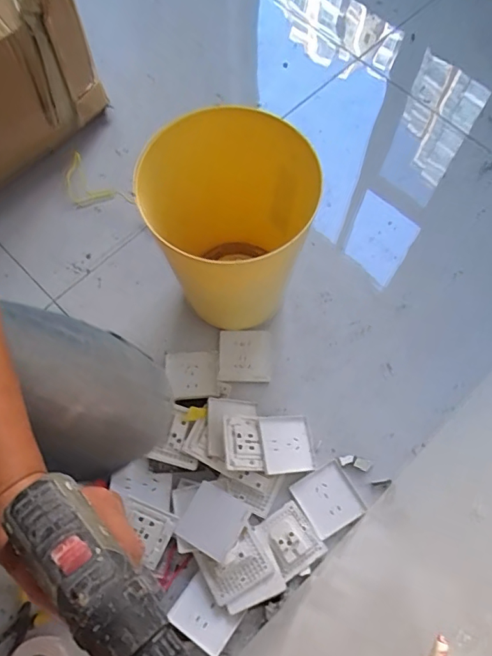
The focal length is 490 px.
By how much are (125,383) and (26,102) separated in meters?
0.590

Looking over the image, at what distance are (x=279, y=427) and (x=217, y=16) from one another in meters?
1.016

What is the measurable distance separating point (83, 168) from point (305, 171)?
0.482 m

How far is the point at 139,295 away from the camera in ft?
2.821

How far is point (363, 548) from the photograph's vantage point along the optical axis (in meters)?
0.691

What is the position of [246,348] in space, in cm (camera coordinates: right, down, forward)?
(0.1, 3.4, 81.7)

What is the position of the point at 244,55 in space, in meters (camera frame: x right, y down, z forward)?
(-0.004, -0.637, 1.206)

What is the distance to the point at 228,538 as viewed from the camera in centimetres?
66.8

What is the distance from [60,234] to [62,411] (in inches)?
20.59

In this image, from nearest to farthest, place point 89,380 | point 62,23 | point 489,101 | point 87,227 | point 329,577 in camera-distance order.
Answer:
point 89,380 → point 329,577 → point 62,23 → point 87,227 → point 489,101

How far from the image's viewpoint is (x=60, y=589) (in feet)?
0.927

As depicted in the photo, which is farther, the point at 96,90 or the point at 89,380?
the point at 96,90

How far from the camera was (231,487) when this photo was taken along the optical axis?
2.355ft

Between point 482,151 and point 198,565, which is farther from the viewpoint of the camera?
point 482,151

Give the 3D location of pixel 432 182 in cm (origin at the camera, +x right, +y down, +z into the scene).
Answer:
(40.8, -31.6, 110.6)

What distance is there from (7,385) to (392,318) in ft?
2.048

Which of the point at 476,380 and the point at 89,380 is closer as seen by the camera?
the point at 89,380

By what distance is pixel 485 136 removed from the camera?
0.978 metres

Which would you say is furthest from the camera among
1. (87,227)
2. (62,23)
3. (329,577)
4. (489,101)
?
(489,101)

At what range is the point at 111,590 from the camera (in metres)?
0.284

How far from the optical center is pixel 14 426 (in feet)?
1.284

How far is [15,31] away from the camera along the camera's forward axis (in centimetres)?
74.4

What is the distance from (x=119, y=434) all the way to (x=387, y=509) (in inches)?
17.67
